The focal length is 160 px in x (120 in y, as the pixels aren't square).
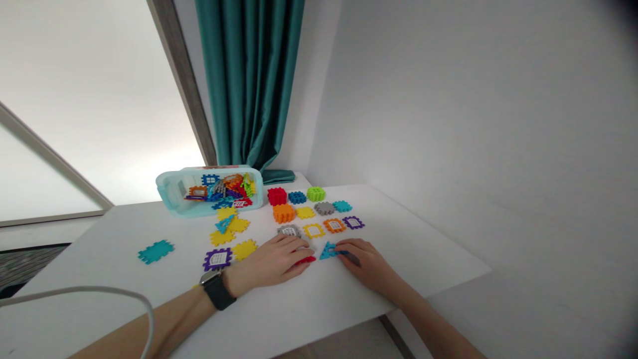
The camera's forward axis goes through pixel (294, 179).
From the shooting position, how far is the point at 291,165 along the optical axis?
128.6 centimetres

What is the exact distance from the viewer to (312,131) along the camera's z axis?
1.069m

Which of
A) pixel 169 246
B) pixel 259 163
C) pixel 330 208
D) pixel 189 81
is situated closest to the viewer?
pixel 169 246

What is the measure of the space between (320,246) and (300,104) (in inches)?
42.12

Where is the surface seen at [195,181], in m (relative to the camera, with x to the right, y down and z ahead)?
(-0.318, 0.009, 0.500)

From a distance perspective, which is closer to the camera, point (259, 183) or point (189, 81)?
point (259, 183)

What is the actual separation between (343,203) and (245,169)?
34.9 centimetres

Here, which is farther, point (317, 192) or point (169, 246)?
point (317, 192)

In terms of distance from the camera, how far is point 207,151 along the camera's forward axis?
979 mm

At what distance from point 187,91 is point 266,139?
0.457 m

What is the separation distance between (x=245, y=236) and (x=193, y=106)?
880 mm

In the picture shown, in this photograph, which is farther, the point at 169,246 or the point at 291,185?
the point at 291,185

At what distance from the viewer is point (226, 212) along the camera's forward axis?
1.471 ft

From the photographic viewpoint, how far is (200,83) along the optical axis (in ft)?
2.402

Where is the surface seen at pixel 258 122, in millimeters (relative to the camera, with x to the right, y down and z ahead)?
(-197, -407, 851)

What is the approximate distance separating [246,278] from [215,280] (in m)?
0.045

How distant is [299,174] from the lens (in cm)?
127.4

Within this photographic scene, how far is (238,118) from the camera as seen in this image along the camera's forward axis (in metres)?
0.753

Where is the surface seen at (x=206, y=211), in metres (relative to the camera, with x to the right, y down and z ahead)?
(-0.253, 0.125, 0.445)

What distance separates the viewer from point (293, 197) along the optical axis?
528 millimetres

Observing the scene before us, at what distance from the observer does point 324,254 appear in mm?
356

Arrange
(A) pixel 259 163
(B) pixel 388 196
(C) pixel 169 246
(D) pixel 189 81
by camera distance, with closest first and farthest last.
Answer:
1. (C) pixel 169 246
2. (B) pixel 388 196
3. (D) pixel 189 81
4. (A) pixel 259 163

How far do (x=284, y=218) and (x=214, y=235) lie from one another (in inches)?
7.11
